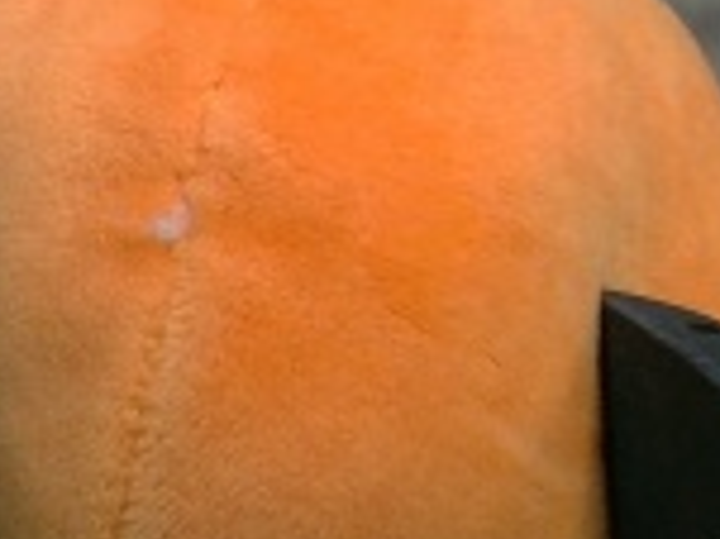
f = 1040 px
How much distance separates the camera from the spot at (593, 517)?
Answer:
8.8cm
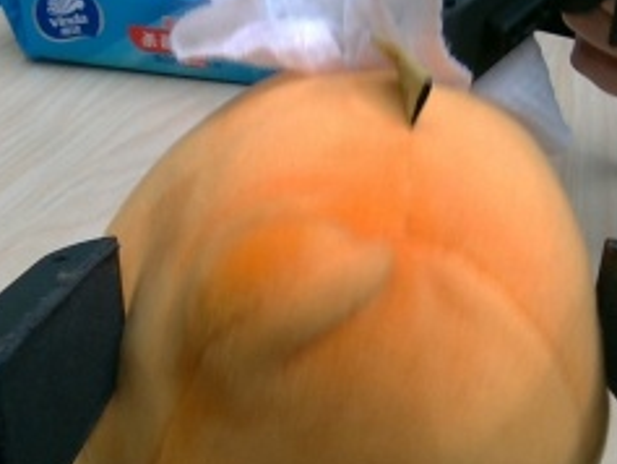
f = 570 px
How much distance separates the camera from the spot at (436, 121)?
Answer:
9.8cm
